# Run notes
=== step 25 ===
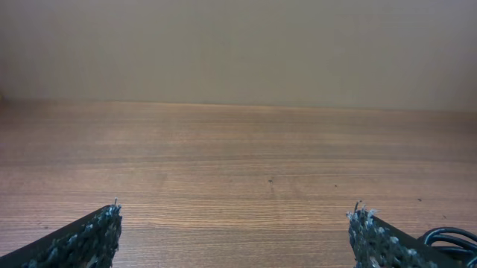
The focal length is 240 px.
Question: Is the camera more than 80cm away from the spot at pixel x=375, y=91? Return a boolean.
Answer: False

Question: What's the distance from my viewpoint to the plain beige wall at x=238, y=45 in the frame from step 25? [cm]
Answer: Roughly 55.6cm.

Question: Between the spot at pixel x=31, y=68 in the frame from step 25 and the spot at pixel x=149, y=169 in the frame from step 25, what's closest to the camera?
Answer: The spot at pixel x=149, y=169 in the frame from step 25, it seems.

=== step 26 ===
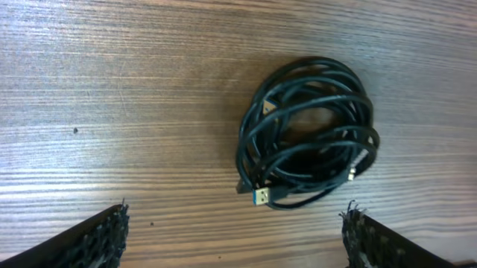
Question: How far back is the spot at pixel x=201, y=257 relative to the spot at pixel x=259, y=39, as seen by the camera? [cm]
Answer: Looks like 9.6cm.

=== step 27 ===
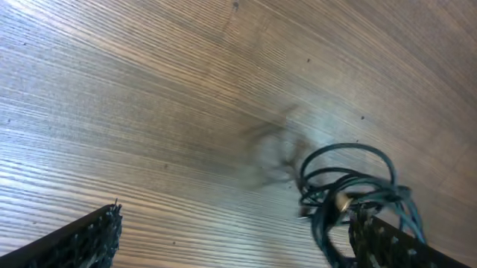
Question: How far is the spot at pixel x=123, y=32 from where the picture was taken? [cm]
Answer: 20.9cm from the camera.

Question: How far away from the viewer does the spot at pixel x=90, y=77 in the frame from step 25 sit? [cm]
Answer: 58.0cm.

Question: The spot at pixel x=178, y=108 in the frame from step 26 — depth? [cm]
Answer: 18.0cm or so.

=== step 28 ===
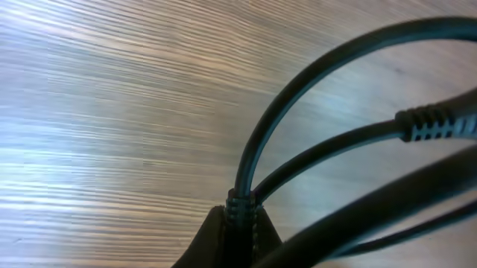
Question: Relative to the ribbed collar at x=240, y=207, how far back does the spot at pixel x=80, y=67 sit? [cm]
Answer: by 8.4cm

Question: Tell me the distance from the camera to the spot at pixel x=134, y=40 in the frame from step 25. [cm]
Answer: Depth: 54.1cm.

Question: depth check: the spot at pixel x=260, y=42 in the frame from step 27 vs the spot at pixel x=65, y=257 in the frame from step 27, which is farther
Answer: The spot at pixel x=260, y=42 in the frame from step 27.

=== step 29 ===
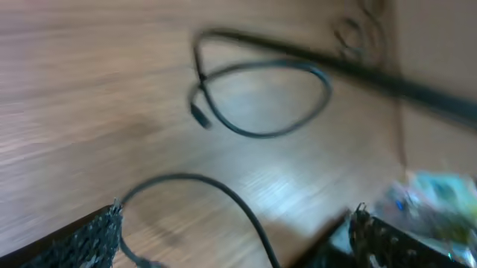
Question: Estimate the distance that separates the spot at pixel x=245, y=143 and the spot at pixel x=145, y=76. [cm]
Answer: The distance is about 17.7cm.

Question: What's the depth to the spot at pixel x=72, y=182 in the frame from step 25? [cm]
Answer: Estimated at 35.1cm.

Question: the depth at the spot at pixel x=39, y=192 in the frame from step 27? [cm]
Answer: 23.2cm.

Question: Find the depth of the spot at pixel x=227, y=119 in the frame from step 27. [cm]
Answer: It's 26.7cm away.

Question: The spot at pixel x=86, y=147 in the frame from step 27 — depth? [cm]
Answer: Approximately 23.1cm.

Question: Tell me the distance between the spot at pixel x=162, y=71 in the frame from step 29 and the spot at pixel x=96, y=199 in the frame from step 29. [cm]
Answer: Close to 16.7cm.

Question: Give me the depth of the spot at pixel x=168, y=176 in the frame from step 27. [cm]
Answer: 26.8cm or so.

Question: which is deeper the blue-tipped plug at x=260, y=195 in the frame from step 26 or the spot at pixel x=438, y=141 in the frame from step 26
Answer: I think the spot at pixel x=438, y=141 in the frame from step 26.

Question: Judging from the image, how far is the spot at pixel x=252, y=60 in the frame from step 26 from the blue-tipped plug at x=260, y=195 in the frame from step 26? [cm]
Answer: Roughly 10.2cm.

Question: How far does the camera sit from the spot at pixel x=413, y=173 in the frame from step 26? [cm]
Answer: About 26.9cm.

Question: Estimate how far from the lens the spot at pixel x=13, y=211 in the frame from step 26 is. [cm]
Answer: Somewhere near 19.3cm.

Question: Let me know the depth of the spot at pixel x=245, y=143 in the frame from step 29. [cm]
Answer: Somewhere near 38.6cm.

